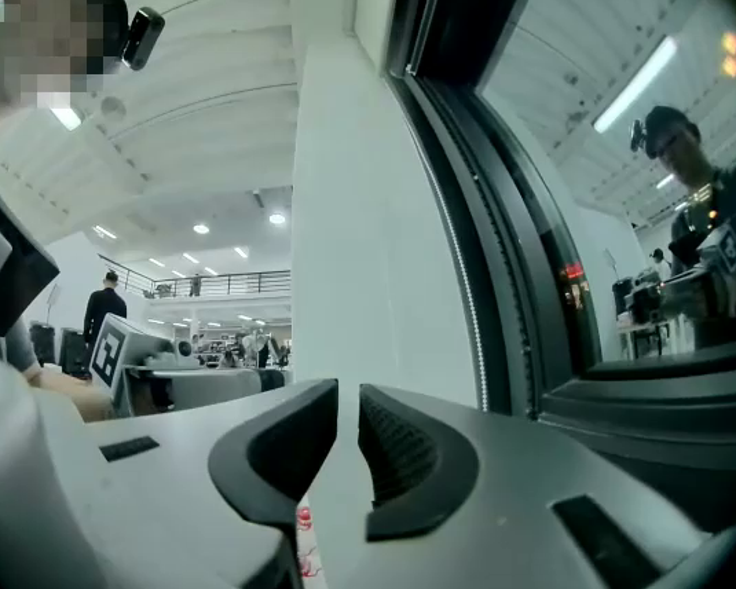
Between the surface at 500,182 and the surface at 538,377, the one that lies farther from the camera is the surface at 500,182.
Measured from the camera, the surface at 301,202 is 11.8 inches away.
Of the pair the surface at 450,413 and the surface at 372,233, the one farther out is the surface at 372,233.
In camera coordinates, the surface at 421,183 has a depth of 13.3 inches.
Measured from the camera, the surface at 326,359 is 9.9 inches away.
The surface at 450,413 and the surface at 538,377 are 9.5 inches apart.
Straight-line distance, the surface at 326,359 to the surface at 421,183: 12.8 inches.
